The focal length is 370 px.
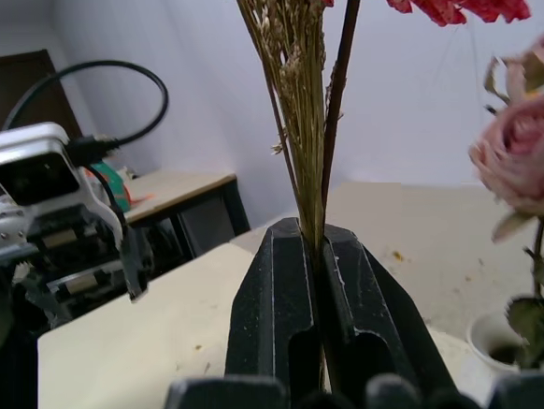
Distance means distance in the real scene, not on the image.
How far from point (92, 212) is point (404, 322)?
0.237m

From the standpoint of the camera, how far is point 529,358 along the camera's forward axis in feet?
0.617

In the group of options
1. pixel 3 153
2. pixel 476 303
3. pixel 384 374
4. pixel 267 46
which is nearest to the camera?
pixel 384 374

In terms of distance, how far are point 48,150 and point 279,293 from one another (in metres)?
0.223

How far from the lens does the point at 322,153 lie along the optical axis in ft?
0.264

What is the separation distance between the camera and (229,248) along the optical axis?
784mm

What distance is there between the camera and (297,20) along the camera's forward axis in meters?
0.078

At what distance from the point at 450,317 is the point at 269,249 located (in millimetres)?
393

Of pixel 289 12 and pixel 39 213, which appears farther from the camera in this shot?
pixel 39 213

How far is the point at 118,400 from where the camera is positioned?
0.438m

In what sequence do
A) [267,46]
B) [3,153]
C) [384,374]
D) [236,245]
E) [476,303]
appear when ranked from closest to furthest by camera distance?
[384,374], [267,46], [3,153], [476,303], [236,245]

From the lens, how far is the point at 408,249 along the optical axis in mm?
555

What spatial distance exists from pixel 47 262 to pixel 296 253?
8.88 inches

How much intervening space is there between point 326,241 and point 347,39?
2.00 inches

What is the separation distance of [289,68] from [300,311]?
5.0 centimetres

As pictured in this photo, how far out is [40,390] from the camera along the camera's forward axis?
1.634 ft

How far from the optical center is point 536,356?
18.5cm

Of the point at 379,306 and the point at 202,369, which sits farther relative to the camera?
the point at 202,369

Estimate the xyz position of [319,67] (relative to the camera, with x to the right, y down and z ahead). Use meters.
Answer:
(0.011, -0.030, 0.081)

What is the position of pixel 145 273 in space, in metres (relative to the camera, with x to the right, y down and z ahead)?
(-0.091, 0.050, 0.266)

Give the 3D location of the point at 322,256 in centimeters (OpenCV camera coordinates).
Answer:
(1.1, 1.1, 8.0)

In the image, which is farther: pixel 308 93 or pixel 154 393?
pixel 154 393

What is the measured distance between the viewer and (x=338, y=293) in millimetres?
67
